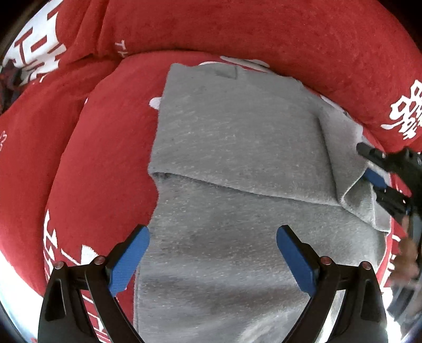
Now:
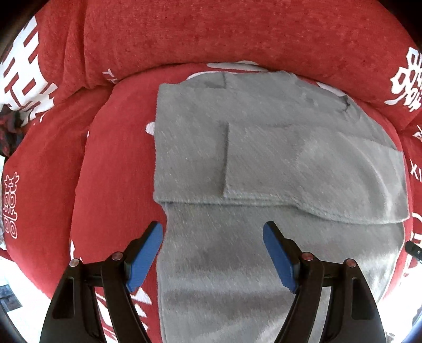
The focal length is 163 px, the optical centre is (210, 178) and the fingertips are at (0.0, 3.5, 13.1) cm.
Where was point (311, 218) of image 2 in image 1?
[302, 216]
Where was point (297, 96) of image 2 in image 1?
[301, 101]
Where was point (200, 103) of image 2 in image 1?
[209, 87]
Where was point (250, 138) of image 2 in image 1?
[253, 127]
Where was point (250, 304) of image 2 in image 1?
[235, 299]
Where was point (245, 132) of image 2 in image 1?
[249, 120]
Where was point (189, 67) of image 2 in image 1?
[202, 55]
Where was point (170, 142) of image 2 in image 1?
[174, 116]
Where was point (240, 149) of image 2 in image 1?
[243, 135]
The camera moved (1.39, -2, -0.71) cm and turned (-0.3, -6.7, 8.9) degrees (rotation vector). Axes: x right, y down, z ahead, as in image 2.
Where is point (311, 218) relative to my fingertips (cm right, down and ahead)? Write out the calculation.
Match in image 1: (302, 216)
Lens distortion: too large to triangulate
Estimated depth ≈ 14.6 cm
Right of the camera ≈ 10.7 cm
Down from the camera ≈ 4.2 cm
Offset = (right, down, depth) − fingertips = (10.7, 4.2, 14.6) − (0.0, 3.5, 13.1) = (10.7, 0.7, 1.5) cm
Between the fingers? no
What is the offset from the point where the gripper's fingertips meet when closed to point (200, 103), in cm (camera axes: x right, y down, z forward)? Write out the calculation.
Match in image 1: (209, 87)
Lens distortion: too large to triangulate
Estimated depth ≈ 17.8 cm
Right of the camera ≈ -1.2 cm
Down from the camera ≈ -8.9 cm
Offset = (right, down, depth) − fingertips = (-1.2, -8.9, 17.8) − (0.0, 3.5, 13.1) = (-1.2, -12.4, 4.7) cm
Between the fingers? no
